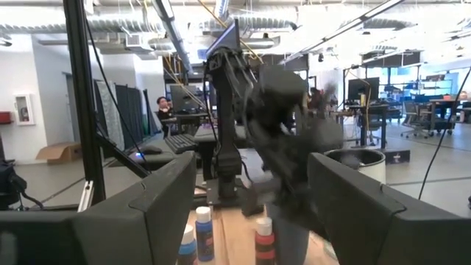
The correct sideways move for the gripper to avoid the blue bottle at (187, 251) is to the right.
The small bottle at (263, 234) is out of line with the gripper, and to fix that it must be moved in the image to the left.
